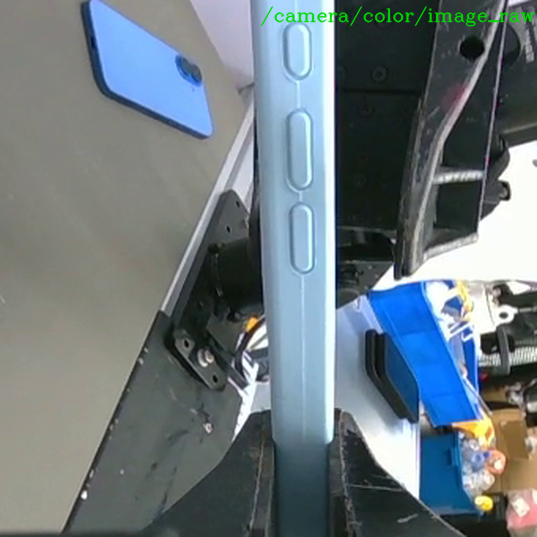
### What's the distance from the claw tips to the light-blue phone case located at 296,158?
7.0 centimeters.

